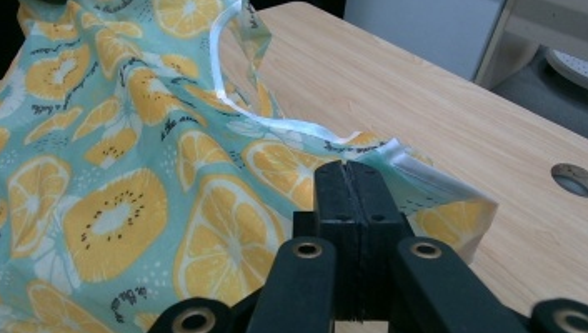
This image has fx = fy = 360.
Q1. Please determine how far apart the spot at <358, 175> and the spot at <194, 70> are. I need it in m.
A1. 0.183m.

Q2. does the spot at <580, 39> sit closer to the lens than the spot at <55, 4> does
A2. No.

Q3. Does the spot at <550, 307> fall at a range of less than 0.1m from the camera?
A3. Yes.

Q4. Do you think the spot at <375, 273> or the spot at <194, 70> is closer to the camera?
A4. The spot at <375, 273>.

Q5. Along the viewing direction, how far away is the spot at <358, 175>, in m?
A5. 0.106m.

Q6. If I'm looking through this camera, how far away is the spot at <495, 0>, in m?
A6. 1.227m.

